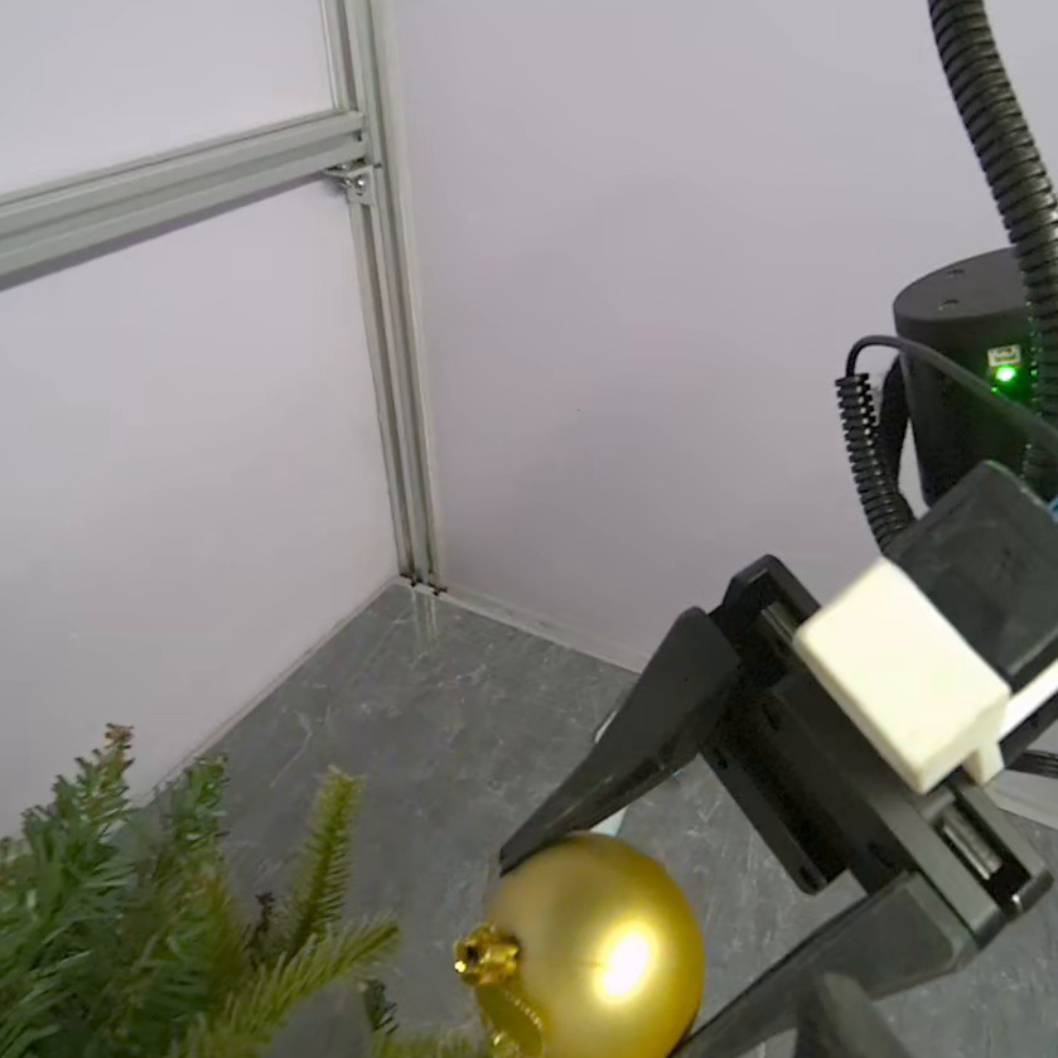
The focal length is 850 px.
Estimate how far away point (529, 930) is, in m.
0.19
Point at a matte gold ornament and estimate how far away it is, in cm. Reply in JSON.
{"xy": [583, 961], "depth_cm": 18.8}
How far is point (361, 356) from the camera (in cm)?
76.7
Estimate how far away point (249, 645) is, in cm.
73.4
